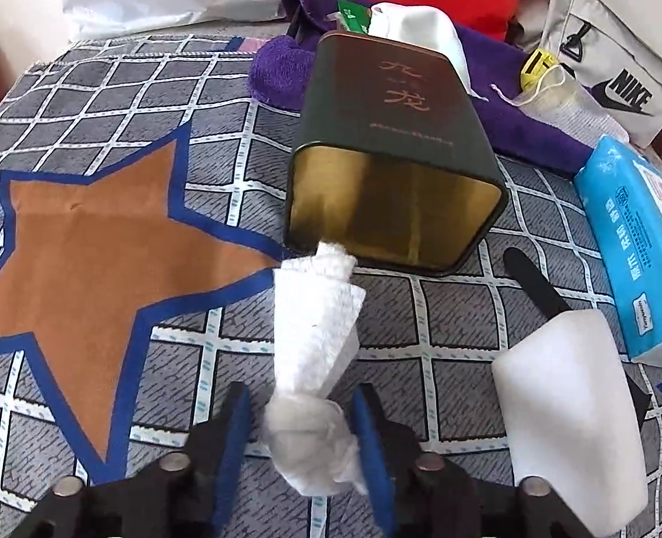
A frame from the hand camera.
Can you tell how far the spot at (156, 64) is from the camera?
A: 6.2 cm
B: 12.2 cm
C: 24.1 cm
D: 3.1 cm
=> C
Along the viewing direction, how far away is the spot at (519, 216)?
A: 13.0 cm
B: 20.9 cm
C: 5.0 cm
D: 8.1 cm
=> B
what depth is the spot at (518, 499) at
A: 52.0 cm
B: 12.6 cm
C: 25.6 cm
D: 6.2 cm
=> D
